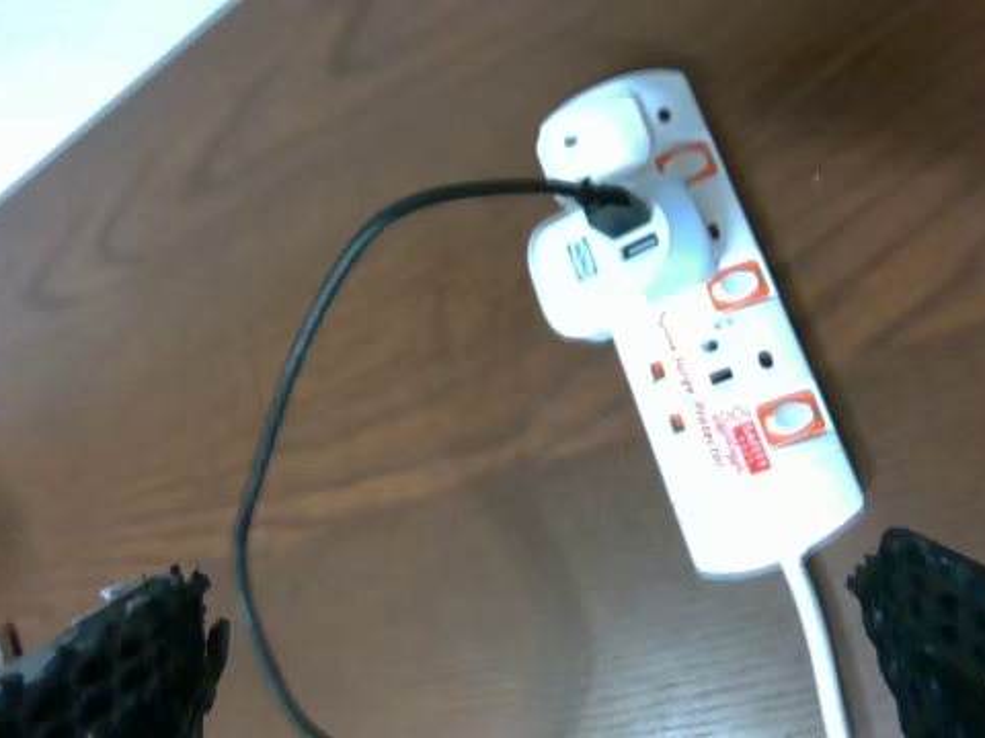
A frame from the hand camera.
How far should the hand move laterally to line up with the white adapter @ column 653, row 283? In m, please. Answer in JSON. Use signs: + is left. -> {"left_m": -0.052}
how far do I still have to push forward to be even with the white adapter @ column 653, row 283
In m, please. Answer in JSON. -> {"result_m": 0.165}
